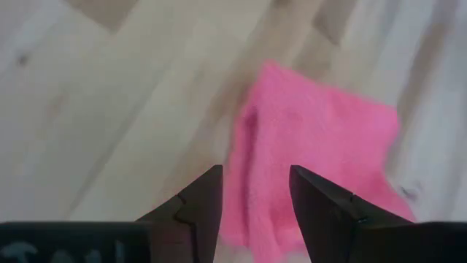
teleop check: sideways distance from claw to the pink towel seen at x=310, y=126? Right: 0.05 m
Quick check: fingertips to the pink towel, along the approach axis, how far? About 0.09 m
